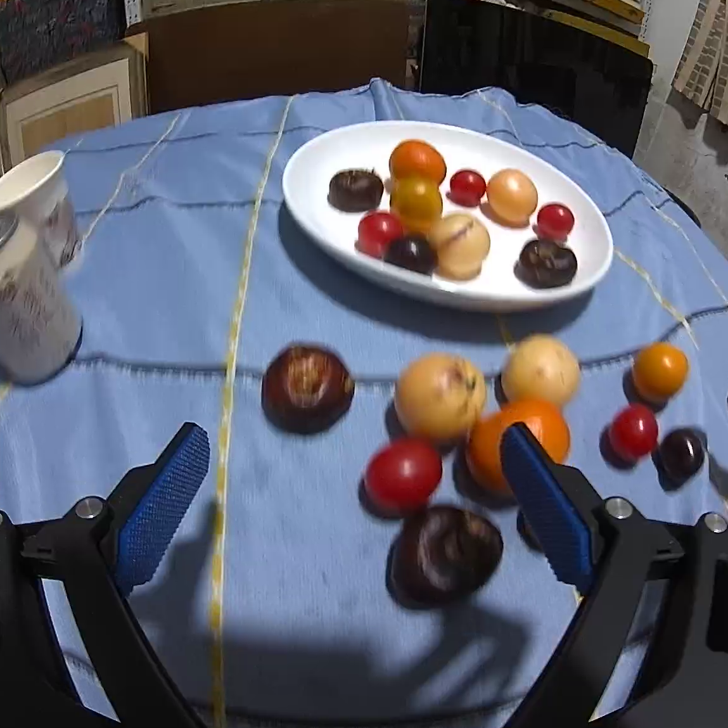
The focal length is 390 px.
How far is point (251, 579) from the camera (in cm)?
13.0
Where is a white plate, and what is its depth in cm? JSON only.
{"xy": [364, 144], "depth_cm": 33.5}
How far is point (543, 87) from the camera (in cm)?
104.3
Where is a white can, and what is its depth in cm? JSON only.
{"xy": [23, 273], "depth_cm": 14.0}
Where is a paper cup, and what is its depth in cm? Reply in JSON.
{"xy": [33, 190], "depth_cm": 17.7}
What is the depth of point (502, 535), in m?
0.145
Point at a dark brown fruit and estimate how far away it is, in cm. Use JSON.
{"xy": [308, 387], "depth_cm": 16.9}
